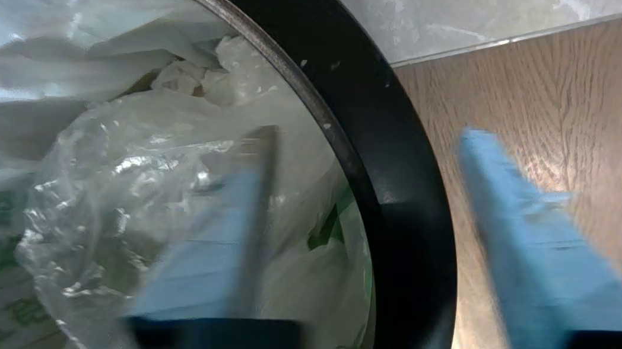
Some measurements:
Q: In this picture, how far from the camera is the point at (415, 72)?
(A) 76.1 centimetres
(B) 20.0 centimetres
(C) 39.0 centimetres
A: (C)
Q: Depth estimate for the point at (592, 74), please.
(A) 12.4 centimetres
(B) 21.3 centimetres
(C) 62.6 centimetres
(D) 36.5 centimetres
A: (D)
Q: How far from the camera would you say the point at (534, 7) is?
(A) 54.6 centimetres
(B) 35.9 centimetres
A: (B)
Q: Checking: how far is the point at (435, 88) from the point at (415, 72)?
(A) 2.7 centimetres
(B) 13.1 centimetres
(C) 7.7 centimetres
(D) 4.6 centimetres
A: (A)
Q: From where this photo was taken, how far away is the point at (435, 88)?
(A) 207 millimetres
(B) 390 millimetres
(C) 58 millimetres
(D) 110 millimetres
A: (B)
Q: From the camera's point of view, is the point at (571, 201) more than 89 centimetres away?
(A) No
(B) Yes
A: (A)
